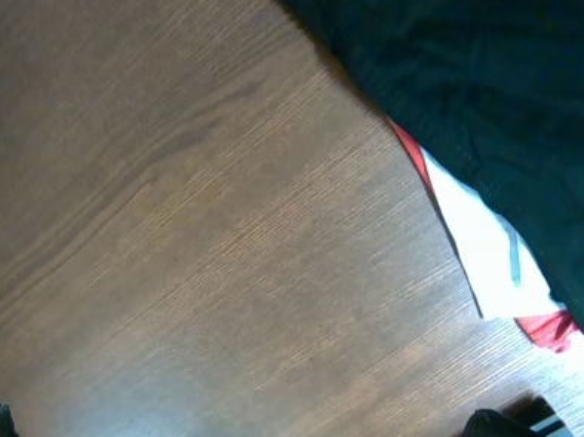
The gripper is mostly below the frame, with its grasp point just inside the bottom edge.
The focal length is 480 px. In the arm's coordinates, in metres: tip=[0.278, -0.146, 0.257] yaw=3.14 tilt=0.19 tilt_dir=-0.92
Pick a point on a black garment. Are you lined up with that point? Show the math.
Black garment: pixel (547, 88)
Where the gripper would land: (283, 203)
Offset right in the image ≈ 0.158 m
Offset up in the image ≈ 0.079 m
Image right, in the arm's axes = (cos(yaw), sin(yaw)) = (cos(3.14), sin(3.14)) = (-1.000, 0.002)
Image up, in the arm's axes = (-sin(yaw), cos(yaw)) = (-0.002, -1.000)
Move = offset right × image right + offset up × image up = 0.158 × (-1.000, 0.002) + 0.079 × (-0.002, -1.000) = (-0.158, -0.079) m
Target = tip + move = (0.278, -0.146) + (-0.158, -0.079) = (0.120, -0.225) m
Length of the move = √((-0.158)² + (-0.079)²) = 0.177 m
Lined up (within 0.02 m)? 0.177 ≥ 0.02, so no
